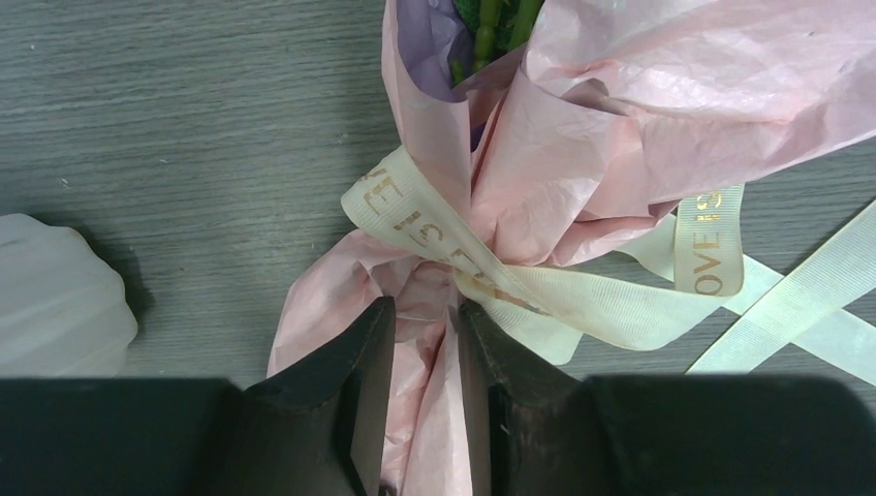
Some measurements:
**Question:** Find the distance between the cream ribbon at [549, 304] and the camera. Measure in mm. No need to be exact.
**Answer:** Approximately 141 mm.

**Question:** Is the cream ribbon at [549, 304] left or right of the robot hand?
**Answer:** Right!

